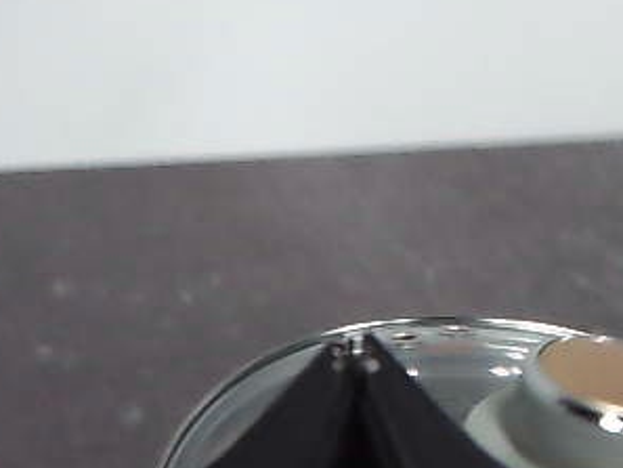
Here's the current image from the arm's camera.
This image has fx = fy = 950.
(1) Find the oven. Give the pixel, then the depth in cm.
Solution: I don't see any oven in this image.
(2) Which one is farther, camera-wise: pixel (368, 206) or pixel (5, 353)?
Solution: Pixel (368, 206) is further.
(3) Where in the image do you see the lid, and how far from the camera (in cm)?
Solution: (506, 403), 26 centimetres
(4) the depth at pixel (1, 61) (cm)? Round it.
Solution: About 77 centimetres from the camera.
